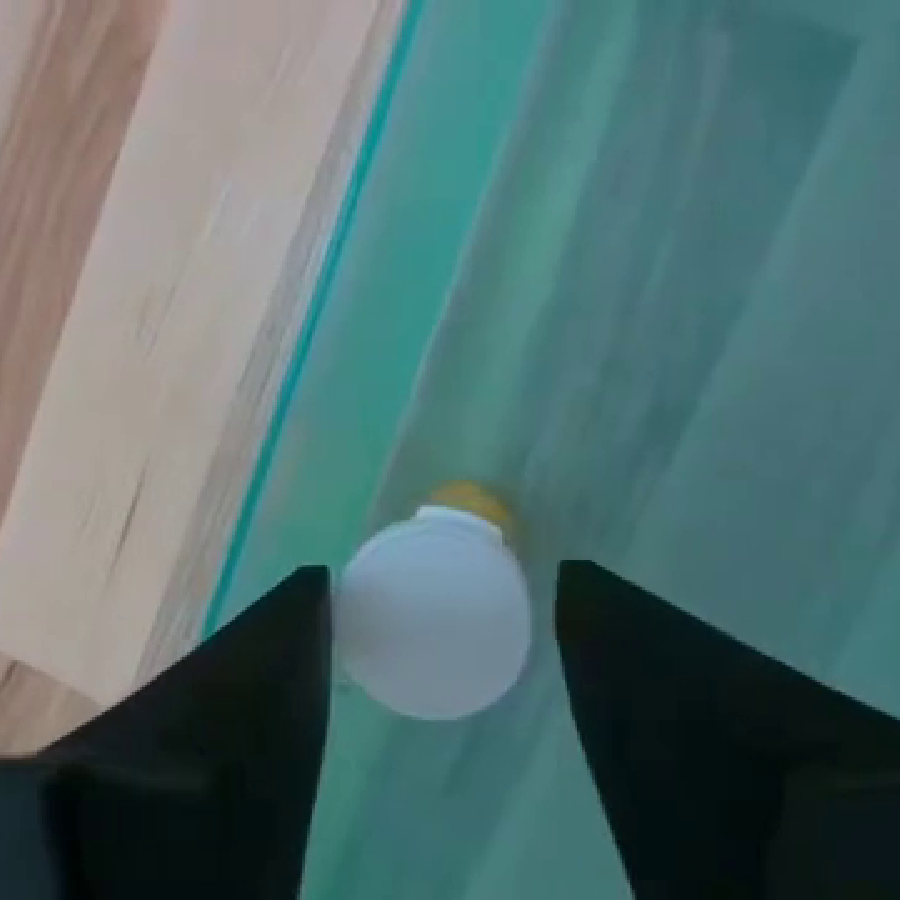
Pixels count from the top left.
Q: Where does the white-capped medicine bottle seen at column 431, row 608 lie vertically with respect to the gripper's line of approach, according to the wrist camera (centimetres)? Use a full sentence. It may not be in the frame, in which case answer can't see it.
A: In the end effector frame, the vertical misalignment between the approach axis and the white-capped medicine bottle seen at column 431, row 608 is 0.3 cm down.
